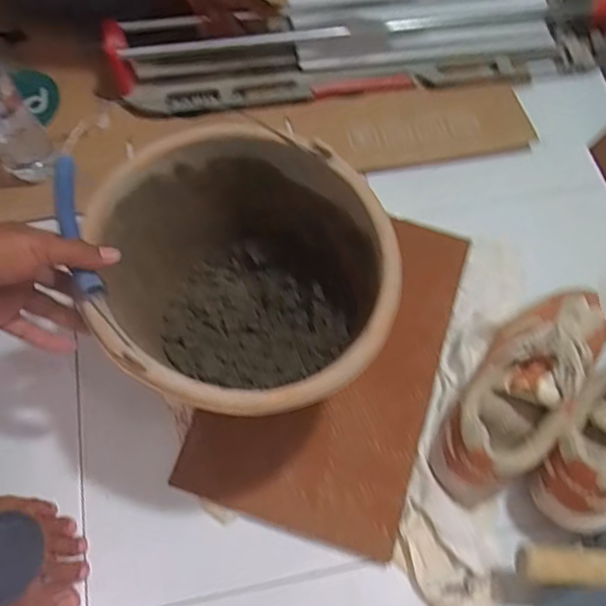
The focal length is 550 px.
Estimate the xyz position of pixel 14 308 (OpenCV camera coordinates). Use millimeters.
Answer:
(-244, 5, 469)

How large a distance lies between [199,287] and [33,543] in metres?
0.333

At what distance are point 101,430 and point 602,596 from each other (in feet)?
1.749

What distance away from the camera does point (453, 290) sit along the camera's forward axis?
692mm

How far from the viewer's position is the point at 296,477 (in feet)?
1.966

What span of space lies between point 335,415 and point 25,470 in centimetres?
35.2

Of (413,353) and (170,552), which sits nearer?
(170,552)

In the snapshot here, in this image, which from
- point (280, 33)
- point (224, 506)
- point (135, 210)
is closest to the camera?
point (135, 210)

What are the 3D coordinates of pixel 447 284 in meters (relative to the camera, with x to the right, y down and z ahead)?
(0.181, -0.023, 0.694)

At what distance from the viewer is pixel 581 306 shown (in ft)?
2.086

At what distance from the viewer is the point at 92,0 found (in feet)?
2.596

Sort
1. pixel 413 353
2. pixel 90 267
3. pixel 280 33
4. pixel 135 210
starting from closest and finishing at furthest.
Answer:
pixel 90 267 < pixel 135 210 < pixel 413 353 < pixel 280 33

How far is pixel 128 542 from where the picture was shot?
1.933ft

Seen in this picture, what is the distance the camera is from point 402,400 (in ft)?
2.077

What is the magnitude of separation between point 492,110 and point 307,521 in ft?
2.024

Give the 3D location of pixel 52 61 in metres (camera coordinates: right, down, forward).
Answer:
(-0.382, -0.369, 0.849)

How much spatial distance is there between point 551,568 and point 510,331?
0.254 m

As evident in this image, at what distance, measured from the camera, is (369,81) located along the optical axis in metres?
0.815

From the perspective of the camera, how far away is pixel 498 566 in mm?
571

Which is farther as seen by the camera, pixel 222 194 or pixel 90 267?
pixel 222 194

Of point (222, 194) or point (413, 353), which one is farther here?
point (413, 353)

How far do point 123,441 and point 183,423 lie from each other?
0.232 feet

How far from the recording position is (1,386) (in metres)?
0.648
